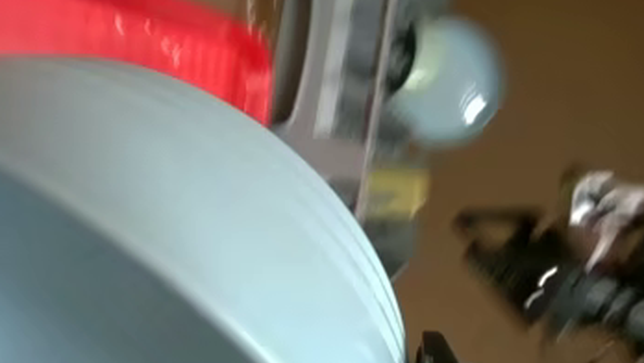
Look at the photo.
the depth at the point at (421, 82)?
Approximately 71.6 cm.
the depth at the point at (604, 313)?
Approximately 47.2 cm.
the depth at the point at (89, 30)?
Approximately 29.7 cm.
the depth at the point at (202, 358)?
Approximately 10.9 cm.
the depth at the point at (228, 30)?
Approximately 42.1 cm.
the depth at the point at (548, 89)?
Approximately 99.1 cm.
